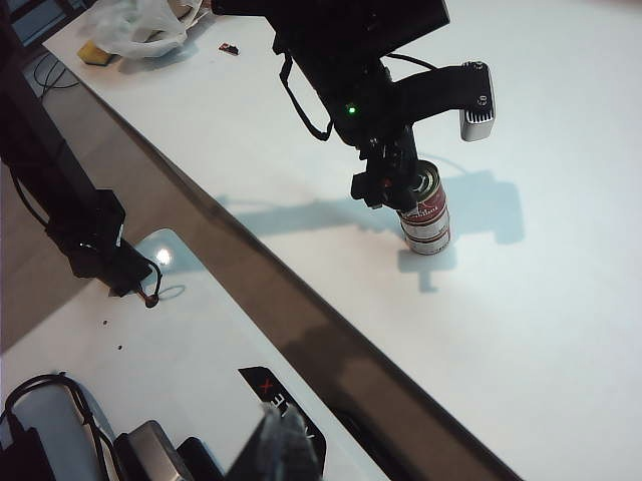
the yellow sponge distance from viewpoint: 949 millimeters.
